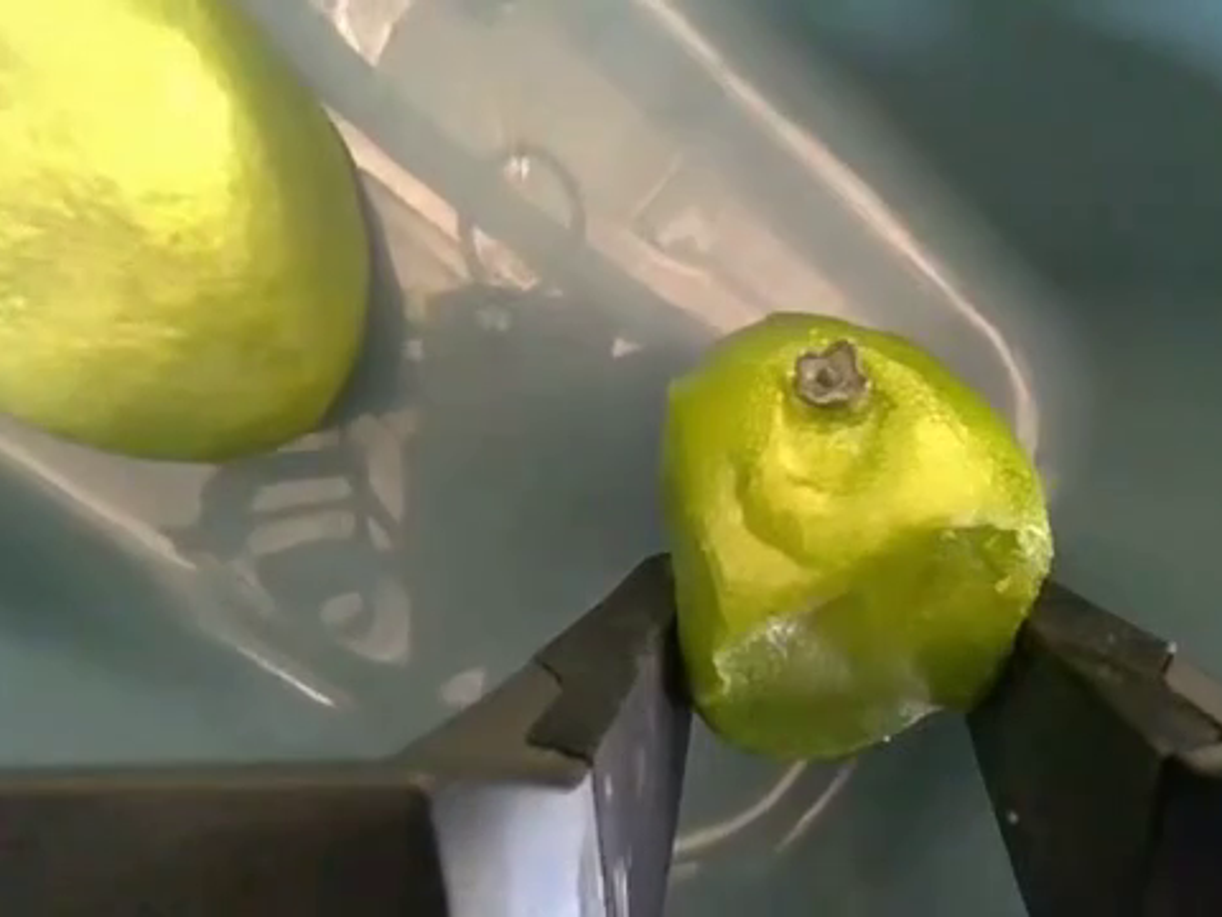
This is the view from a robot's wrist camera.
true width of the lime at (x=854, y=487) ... 37 millimeters
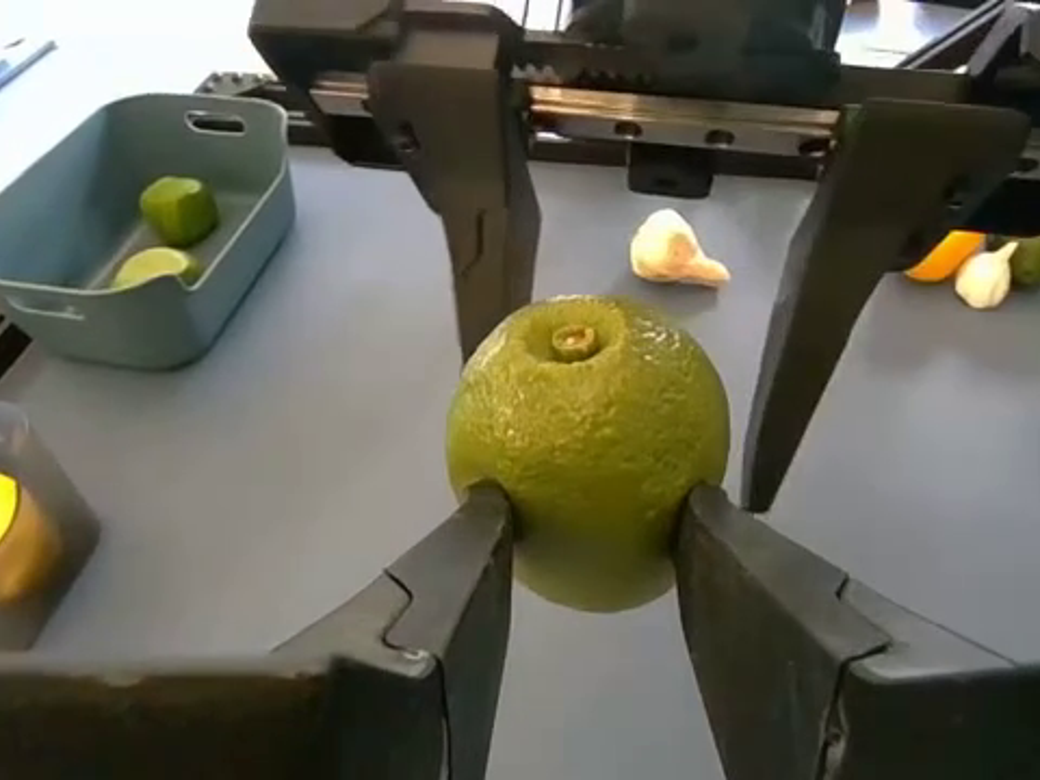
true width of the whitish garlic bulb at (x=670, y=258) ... 36 millimeters
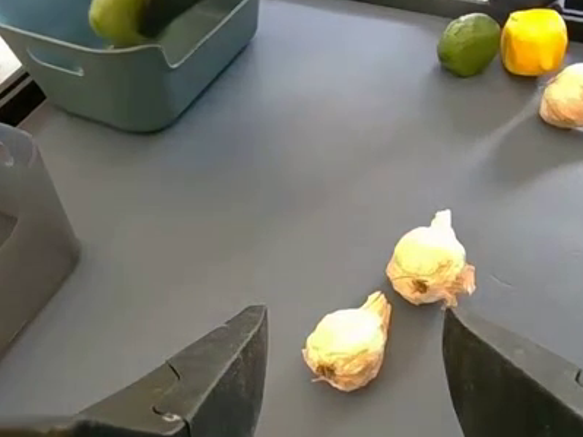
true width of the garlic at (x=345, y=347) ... 41 millimeters
